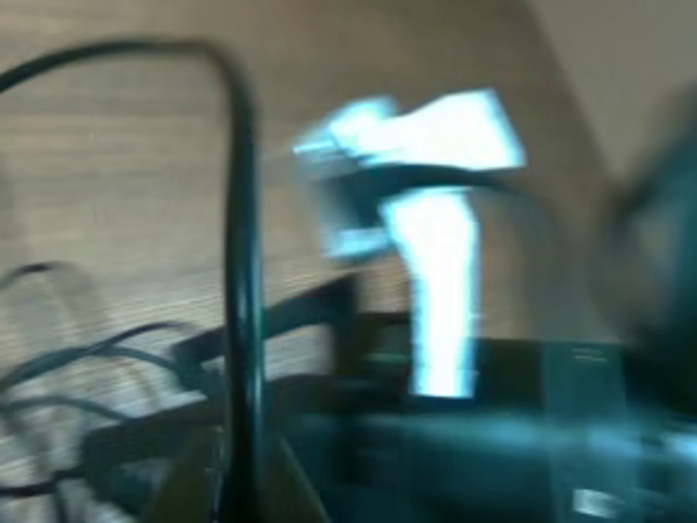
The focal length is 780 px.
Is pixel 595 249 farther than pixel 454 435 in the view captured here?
Yes

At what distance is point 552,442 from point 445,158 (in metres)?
0.076

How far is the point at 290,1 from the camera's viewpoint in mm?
593

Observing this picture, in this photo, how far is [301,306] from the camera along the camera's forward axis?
0.271 meters

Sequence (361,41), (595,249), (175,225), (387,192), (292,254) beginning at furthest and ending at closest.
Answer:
(595,249) → (361,41) → (292,254) → (175,225) → (387,192)

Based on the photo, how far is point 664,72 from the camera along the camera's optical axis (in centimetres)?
85.5

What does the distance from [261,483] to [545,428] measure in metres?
0.141

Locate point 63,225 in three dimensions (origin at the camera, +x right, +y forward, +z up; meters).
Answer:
(-0.147, 0.383, 0.018)

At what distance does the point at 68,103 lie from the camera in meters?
0.409

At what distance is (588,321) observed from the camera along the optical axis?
0.744 metres

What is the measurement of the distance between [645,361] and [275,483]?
15.6 centimetres

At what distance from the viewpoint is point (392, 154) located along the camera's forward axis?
0.635ft

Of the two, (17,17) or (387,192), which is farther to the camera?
(17,17)

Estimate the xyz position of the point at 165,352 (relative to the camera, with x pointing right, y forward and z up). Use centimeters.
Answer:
(-9.7, 40.3, -4.7)

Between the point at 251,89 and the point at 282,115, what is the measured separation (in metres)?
0.029

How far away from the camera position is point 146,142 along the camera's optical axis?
441mm

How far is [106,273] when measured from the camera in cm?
39.2

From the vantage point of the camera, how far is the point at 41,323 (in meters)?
0.357

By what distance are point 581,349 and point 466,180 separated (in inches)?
2.47

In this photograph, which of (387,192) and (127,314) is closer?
(387,192)

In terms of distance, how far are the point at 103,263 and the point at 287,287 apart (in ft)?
0.420

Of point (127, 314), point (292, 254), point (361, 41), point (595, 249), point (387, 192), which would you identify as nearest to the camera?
point (387, 192)

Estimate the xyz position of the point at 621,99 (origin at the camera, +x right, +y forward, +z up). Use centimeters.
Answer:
(29.7, 88.6, 18.1)
